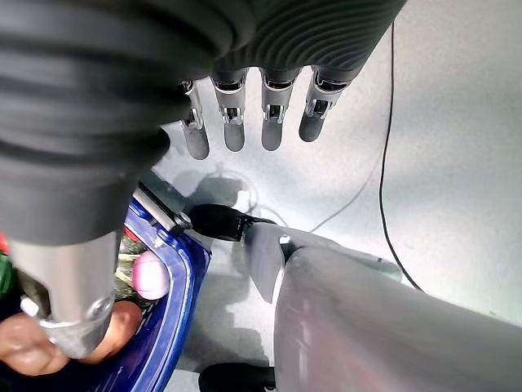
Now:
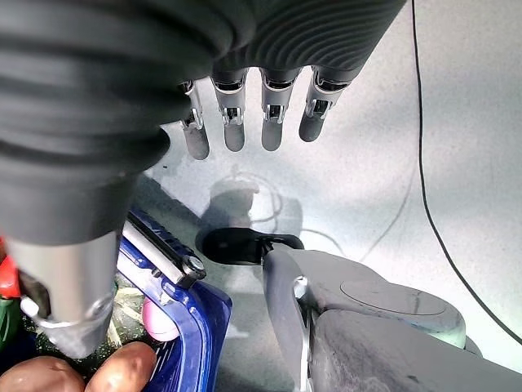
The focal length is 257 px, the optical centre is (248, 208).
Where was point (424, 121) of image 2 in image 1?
[395, 122]
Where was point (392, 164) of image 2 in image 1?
[365, 160]
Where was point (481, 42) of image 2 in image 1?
[452, 53]
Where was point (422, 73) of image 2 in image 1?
[396, 79]
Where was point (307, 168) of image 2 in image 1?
[289, 159]
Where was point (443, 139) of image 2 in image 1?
[411, 139]
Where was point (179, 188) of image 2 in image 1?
[169, 170]
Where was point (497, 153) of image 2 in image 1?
[457, 156]
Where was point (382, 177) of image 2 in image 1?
[355, 171]
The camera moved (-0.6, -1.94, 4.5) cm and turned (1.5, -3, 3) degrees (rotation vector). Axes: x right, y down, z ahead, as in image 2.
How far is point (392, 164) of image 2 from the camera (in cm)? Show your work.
Same point in image 1: (365, 160)
Lens distortion: small
Corrected for the turn = (365, 160) rotated by (-1.5, 3, -3) degrees = (378, 159)
Shift in x = 378 - 392 = -14 px
Pixels from centre = 378 - 248 = 130 px
Depth = (focal length * move right - pixels from centre * move ahead) / shift = (257 * (-0.6) - 130 * 4.5) / (-14) = (-154.2 - 585) / (-14) = -739.2 / (-14) = 52.8 cm
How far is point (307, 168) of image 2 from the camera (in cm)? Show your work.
Same point in image 1: (289, 159)
Lens distortion: small
Corrected for the turn = (289, 159) rotated by (-1.5, 3, -3) degrees = (300, 163)
Shift in x = 300 - 307 = -7 px, too small to triangulate
Depth ≈ 54.1 cm
